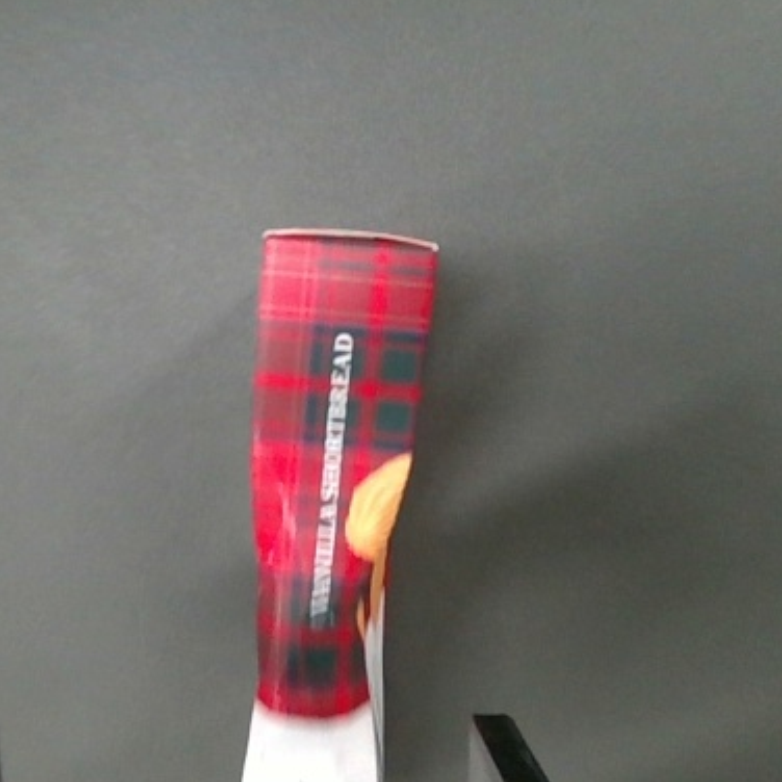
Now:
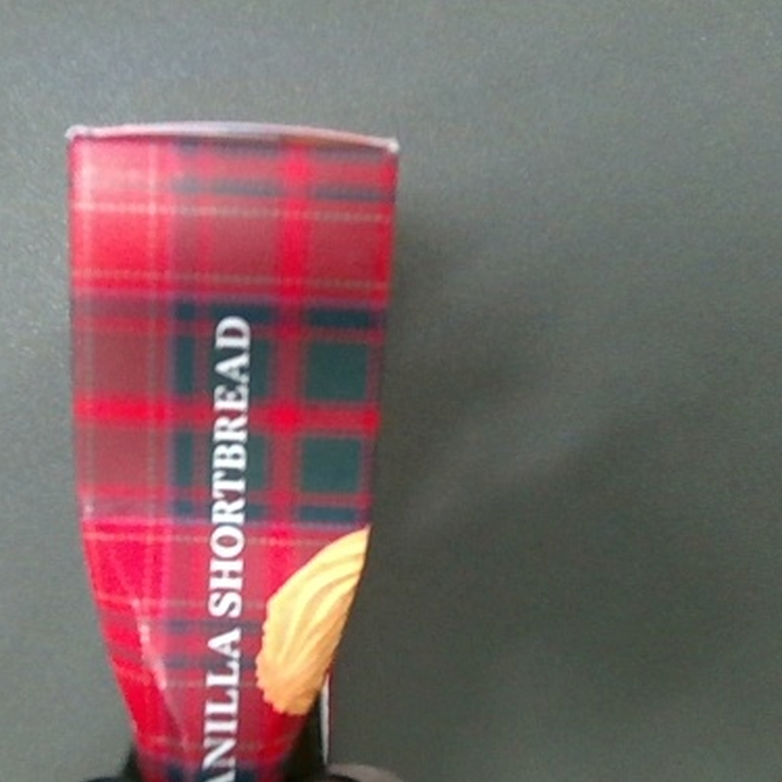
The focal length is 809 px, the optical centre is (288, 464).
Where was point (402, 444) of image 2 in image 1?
[444, 426]
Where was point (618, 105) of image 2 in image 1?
[608, 196]
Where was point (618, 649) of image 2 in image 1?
[594, 583]
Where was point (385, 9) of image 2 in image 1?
[448, 125]
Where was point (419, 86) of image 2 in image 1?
[469, 178]
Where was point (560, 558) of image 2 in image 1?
[554, 514]
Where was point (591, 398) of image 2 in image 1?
[581, 400]
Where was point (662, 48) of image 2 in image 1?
[640, 159]
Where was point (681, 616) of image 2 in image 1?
[641, 561]
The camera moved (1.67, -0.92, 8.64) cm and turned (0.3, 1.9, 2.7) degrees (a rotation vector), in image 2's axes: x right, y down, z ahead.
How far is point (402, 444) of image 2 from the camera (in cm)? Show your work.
Same point in image 1: (444, 426)
Lens distortion: small
Corrected for the turn = (444, 426) rotated by (-0.3, -1.9, -2.7) degrees = (414, 424)
Shift in y = 424 - 444 = -20 px
Pixels from centre = 424 - 464 = -40 px
Depth = (focal length · move down - pixels from centre · move ahead) / shift = (809 · (-0.92) - (-40) · 8.64) / (-20) = (-744.28 - (-345.6)) / (-20) = -398.68 / (-20) = 19.9 cm
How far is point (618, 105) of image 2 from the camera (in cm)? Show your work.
Same point in image 1: (608, 196)
Lens distortion: small
Corrected for the turn = (608, 196) rotated by (-0.3, -1.9, -2.7) degrees = (564, 190)
Shift in y = 190 - 105 = 85 px
Pixels from centre = 190 - 464 = -274 px
Depth = (focal length · move down - pixels from centre · move ahead) / shift = (809 · (-0.92) - (-274) · 8.64) / 85 = (-744.28 - (-2367.36)) / 85 = 1623.08 / 85 = 19.1 cm
